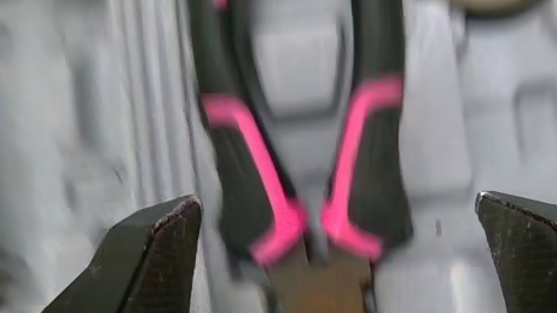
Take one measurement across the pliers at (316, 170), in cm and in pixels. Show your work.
Real span: about 4.7 cm
Edges: (220, 181), (398, 161)
Apparent span = sqrt((398 - 220)^2 + (181 - 161)^2) = 179 px
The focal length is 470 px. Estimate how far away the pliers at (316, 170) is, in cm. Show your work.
Distance = focal length * real span / apparent span = 470 * 4.7 / 179 = 12.3 cm
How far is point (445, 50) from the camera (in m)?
0.131
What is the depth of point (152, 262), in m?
0.072
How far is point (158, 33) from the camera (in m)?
0.135
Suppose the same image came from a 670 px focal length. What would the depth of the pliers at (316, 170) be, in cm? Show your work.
Distance = focal length * real span / apparent span = 670 * 4.7 / 179 = 17.6 cm
